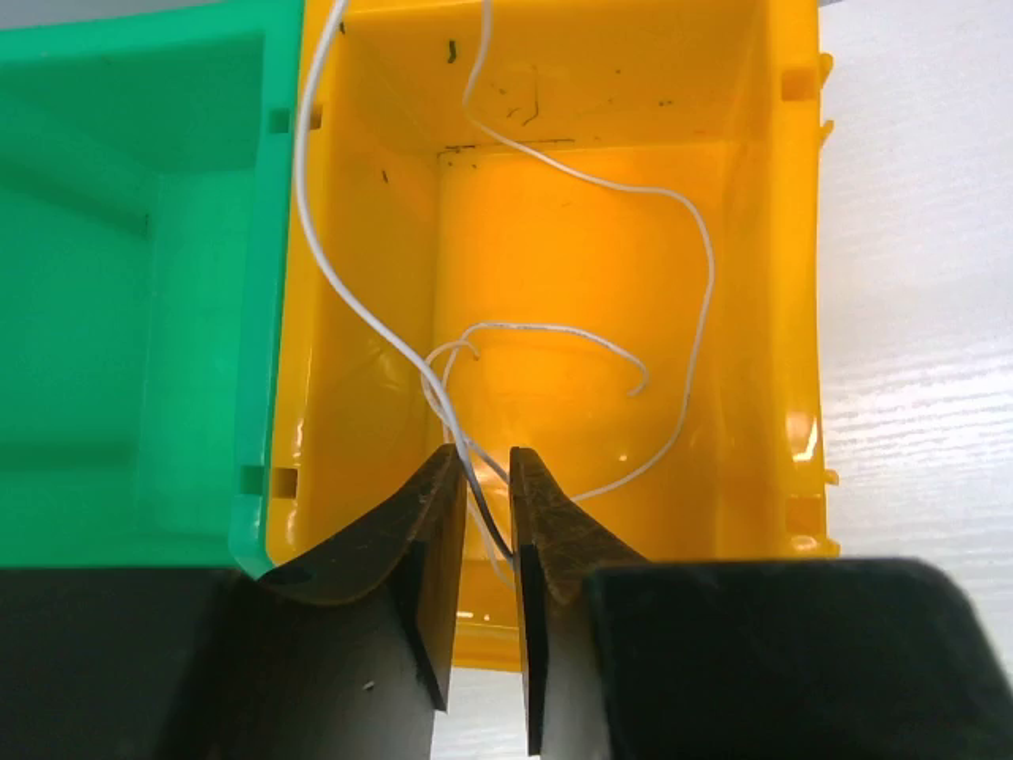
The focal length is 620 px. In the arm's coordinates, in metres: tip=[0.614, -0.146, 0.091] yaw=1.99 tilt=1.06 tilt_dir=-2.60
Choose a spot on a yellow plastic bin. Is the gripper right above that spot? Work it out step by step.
Yellow plastic bin: pixel (687, 95)
Where the gripper would land: (533, 465)
Gap right in the image: about 0.053 m
Gap up in the image: about 0.102 m
Image right, in the arm's axes = (cos(yaw), sin(yaw)) = (cos(1.99), sin(1.99)) = (-0.407, 0.913)
Image up, in the arm's axes = (-sin(yaw), cos(yaw)) = (-0.913, -0.407)
Move = gap right * image right + gap up * image up = 0.053 * (-0.407, 0.913) + 0.102 * (-0.913, -0.407) = (-0.115, 0.007) m
Target = tip + move = (0.614, -0.146) + (-0.115, 0.007) = (0.499, -0.139) m
Length of the move = sqrt((-0.115)^2 + 0.007^2) = 0.115 m
Lined up (within 0.02 m)? 0.115 >= 0.02, so no
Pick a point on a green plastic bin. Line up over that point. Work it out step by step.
Green plastic bin: pixel (146, 125)
Where the gripper would land: (533, 465)
Gap right in the image: about -0.118 m
Gap up in the image: about 0.111 m
Image right, in the arm's axes = (cos(yaw), sin(yaw)) = (cos(1.99), sin(1.99)) = (-0.407, 0.913)
Image up, in the arm's axes = (-sin(yaw), cos(yaw)) = (-0.913, -0.407)
Move = gap right * image right + gap up * image up = -0.118 * (-0.407, 0.913) + 0.111 * (-0.913, -0.407) = (-0.053, -0.153) m
Target = tip + move = (0.614, -0.146) + (-0.053, -0.153) = (0.561, -0.299) m
Length of the move = sqrt((-0.053)^2 + (-0.153)^2) = 0.162 m
Lined up to begin with (within 0.02 m)? 0.162 >= 0.02, so no
